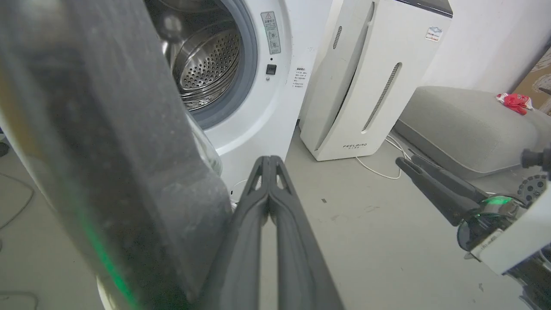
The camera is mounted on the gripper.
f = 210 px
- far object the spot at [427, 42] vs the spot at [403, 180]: spot at [403, 180]
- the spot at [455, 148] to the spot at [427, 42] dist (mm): 696
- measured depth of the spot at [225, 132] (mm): 542
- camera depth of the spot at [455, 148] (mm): 1121
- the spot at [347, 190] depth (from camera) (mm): 902
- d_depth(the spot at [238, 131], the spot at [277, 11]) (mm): 154
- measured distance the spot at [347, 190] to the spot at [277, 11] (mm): 736
